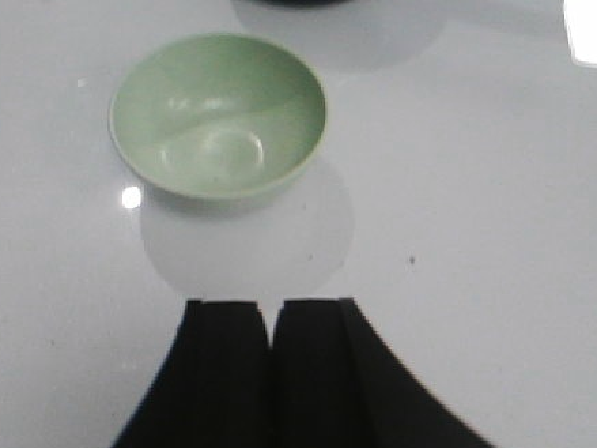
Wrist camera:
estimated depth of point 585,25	538 millimetres.
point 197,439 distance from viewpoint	81 millimetres.
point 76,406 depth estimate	368 millimetres.
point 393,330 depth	401 millimetres.
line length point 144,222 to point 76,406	117 millimetres.
